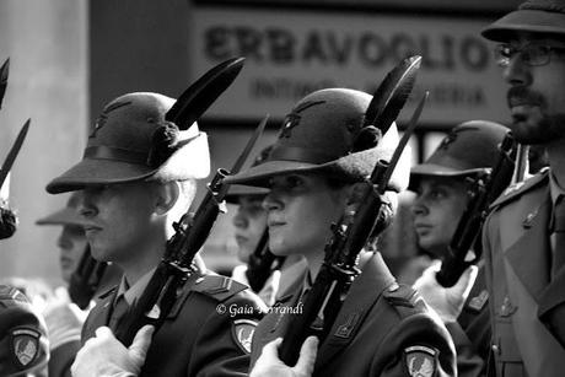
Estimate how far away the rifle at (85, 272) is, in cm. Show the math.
Edges: (87, 244), (81, 309)
Physical span ~ 36.2 cm
Span in the image = sqrt((87 - 81)**2 + (309 - 244)**2) = 65 px
Focal length ~ 3310 px
Depth = focal length * physical span / span in the image = 3310 * 36.2 / 65 = 1843.4 cm
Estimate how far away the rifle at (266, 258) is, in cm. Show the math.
Edges: (268, 228), (256, 293)
Physical span ~ 35.1 cm
Span in the image = sqrt((268 - 256)**2 + (293 - 228)**2) = 66 px
Depth = focal length * physical span / span in the image = 3310 * 35.1 / 66 = 1760.3 cm
